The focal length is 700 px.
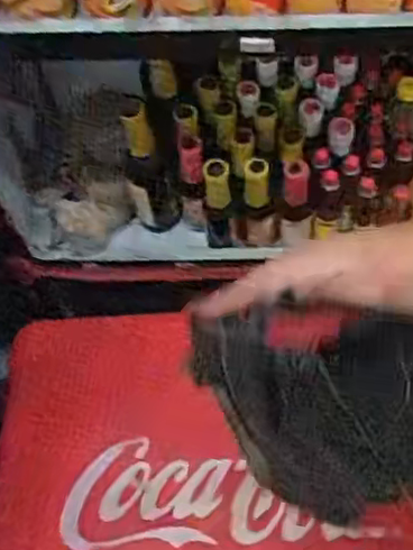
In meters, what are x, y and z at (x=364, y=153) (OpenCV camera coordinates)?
(0.203, -0.157, 0.889)

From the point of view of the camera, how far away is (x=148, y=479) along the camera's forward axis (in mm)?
814

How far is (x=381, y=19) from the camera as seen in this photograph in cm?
61.6

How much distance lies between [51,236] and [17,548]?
42.1 centimetres

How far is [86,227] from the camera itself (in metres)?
1.013

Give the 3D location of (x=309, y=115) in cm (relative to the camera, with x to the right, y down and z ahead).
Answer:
(13.1, -20.4, 88.4)

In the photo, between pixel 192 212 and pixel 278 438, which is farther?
pixel 192 212

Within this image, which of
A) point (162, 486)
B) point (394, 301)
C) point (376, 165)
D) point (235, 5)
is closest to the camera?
point (394, 301)

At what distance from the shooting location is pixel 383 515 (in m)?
0.293

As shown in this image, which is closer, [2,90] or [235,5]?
[235,5]

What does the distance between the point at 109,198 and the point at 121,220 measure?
0.039 metres

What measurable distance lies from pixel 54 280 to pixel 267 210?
0.324 metres

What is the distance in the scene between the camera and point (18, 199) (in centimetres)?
99.2

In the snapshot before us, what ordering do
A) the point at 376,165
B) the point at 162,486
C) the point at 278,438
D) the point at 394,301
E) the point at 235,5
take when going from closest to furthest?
the point at 278,438 → the point at 394,301 → the point at 235,5 → the point at 162,486 → the point at 376,165

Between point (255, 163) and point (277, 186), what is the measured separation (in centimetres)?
4.0

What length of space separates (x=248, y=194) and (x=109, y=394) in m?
0.298

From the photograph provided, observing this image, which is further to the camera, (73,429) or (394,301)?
(73,429)

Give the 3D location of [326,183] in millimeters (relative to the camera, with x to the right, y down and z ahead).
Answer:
(147, -113, 855)

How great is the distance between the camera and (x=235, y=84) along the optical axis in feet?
3.018

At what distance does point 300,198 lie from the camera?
2.882ft

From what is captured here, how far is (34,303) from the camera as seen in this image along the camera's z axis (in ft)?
3.433

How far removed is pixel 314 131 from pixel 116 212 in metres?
0.303

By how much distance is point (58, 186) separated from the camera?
0.984 meters
